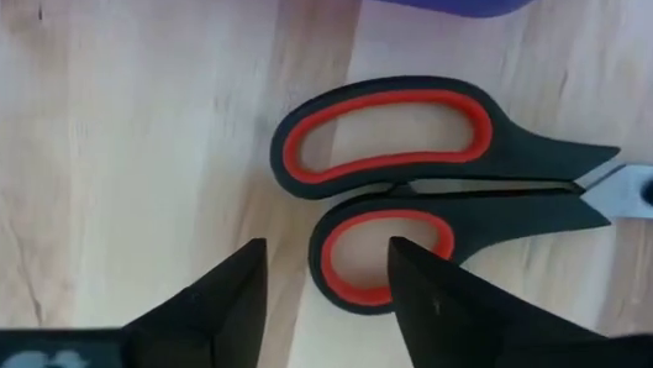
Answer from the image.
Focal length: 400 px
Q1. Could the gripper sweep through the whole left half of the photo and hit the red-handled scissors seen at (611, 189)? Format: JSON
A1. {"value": "no"}

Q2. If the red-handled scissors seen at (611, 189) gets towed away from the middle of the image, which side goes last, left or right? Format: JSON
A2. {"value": "left"}

